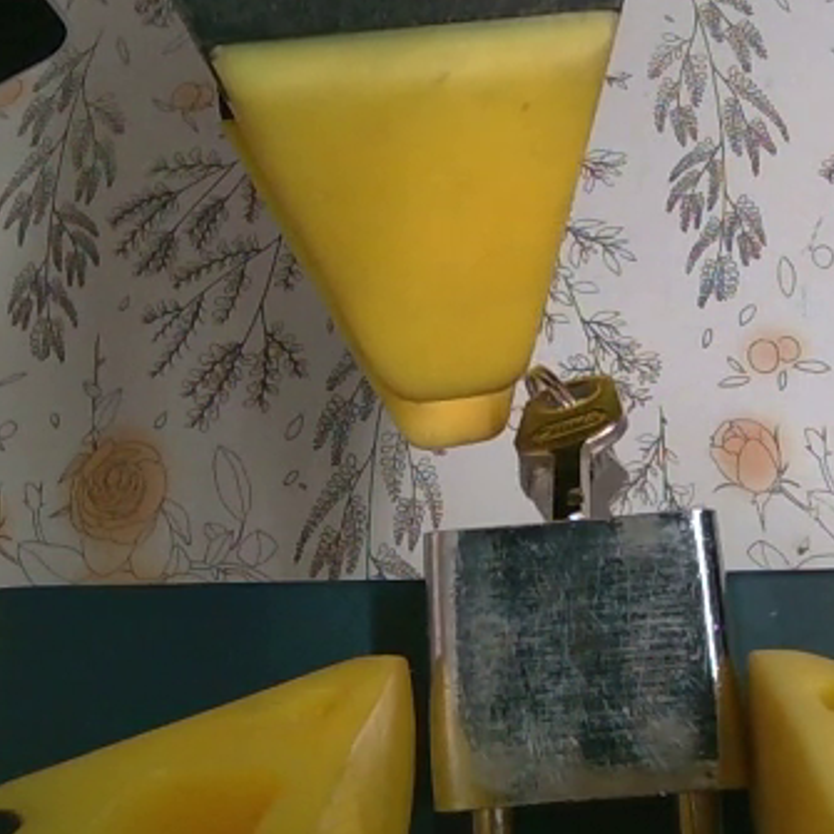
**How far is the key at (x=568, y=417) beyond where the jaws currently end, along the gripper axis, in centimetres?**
2.7

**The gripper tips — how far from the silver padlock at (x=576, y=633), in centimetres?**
0.8

